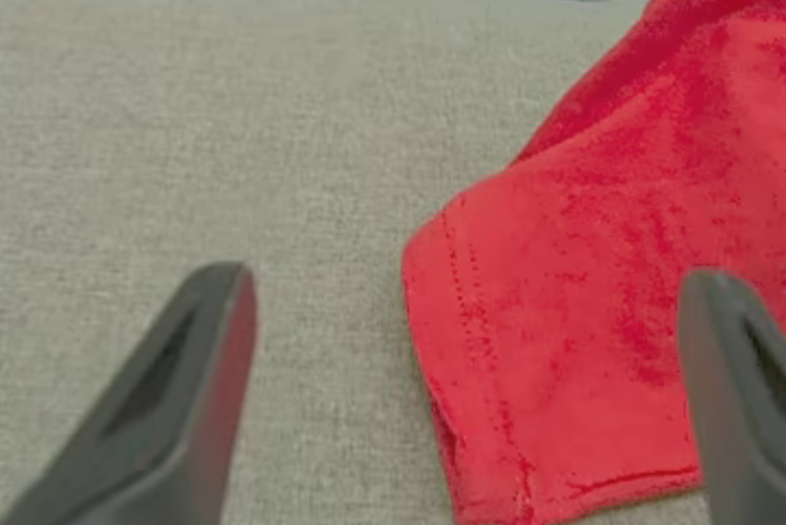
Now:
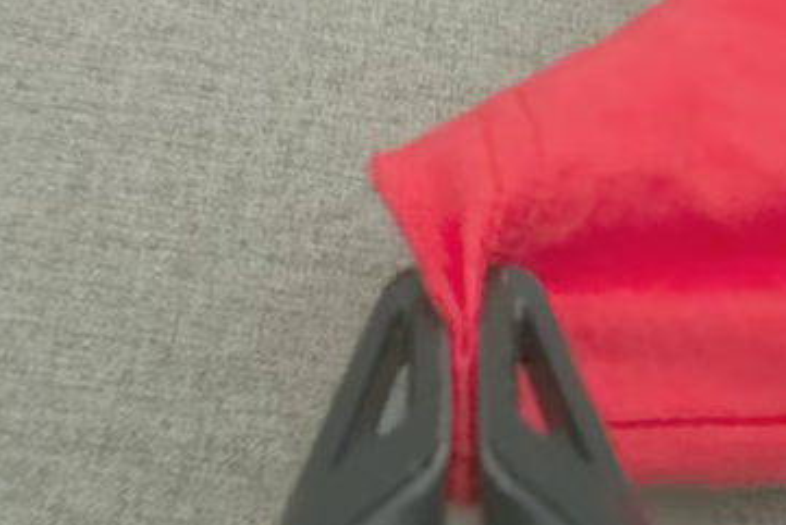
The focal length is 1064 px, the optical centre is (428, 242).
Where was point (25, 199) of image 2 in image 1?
[68, 344]
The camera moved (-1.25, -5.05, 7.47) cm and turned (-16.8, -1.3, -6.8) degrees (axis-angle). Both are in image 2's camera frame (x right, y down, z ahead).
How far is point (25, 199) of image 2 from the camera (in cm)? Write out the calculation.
In image 1: (68, 344)
Lens distortion: small
Without the rotation = (68, 344) rotated by (16.8, 1.3, 6.8) degrees = (97, -13)
Shift in y = -13 - 199 = -212 px
Pixels from centre = -13 - 242 = -255 px
Depth = (focal length * move down - pixels from centre * move ahead) / shift = (1064 * (-5.05) - (-255) * 7.47) / (-212) = (-5373.2 - (-1904.85)) / (-212) = -3468.35 / (-212) = 16.4 cm
